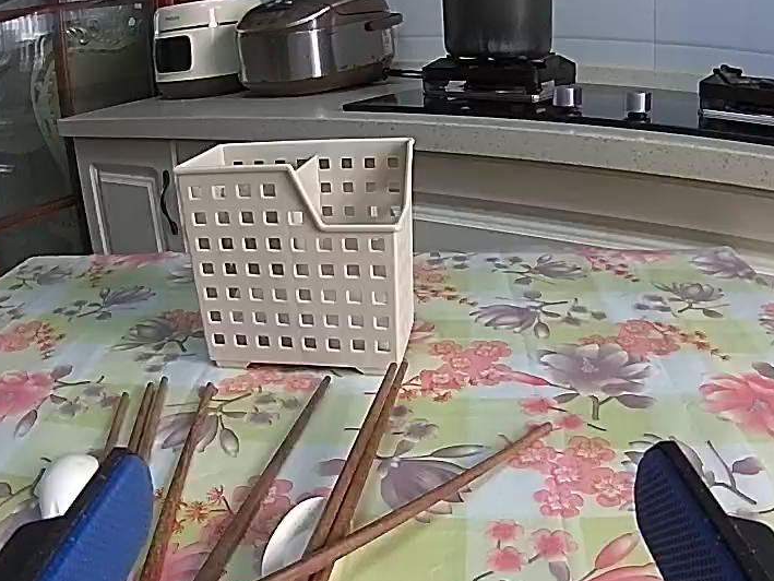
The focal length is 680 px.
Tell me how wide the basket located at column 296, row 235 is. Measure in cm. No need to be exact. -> 15 centimetres
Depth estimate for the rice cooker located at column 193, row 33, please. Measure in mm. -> 1377 millimetres
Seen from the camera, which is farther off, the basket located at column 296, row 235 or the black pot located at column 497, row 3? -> The black pot
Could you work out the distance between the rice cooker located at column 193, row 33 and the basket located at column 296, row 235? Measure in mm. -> 1146 millimetres
